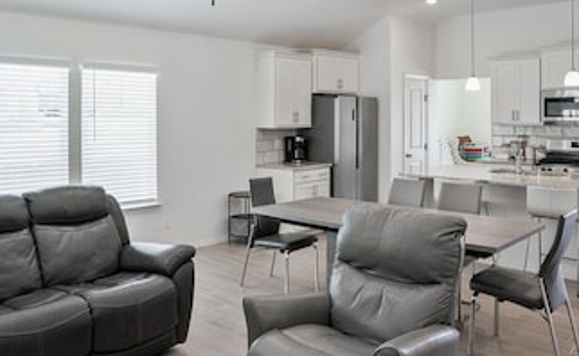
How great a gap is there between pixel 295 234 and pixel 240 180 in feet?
7.14

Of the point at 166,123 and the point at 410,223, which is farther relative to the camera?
the point at 166,123

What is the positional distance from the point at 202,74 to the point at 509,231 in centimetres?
403

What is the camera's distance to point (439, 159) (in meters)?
9.15

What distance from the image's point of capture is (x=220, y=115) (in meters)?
6.67

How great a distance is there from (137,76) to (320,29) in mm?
2641

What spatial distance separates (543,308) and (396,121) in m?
4.57

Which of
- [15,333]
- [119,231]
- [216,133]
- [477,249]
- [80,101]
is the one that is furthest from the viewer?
[216,133]

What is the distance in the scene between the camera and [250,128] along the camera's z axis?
705 centimetres

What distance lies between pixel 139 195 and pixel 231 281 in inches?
61.9

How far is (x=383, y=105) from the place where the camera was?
7.64m

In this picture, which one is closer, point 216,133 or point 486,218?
point 486,218

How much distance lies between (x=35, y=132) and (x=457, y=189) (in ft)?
12.9

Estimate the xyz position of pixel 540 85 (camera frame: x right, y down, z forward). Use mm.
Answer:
(3209, -1213, 7189)

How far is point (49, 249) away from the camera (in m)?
3.44

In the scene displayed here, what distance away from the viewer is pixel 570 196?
456 cm

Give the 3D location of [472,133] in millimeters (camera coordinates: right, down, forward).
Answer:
(3420, -861, 10520)

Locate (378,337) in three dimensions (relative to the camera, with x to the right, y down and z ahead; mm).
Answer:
(422, 764, 2729)

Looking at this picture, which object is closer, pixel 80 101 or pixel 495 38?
pixel 80 101

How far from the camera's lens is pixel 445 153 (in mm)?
9677

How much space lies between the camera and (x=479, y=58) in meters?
7.87

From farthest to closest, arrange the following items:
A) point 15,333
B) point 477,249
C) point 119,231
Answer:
point 119,231 → point 477,249 → point 15,333

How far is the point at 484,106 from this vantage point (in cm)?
1022
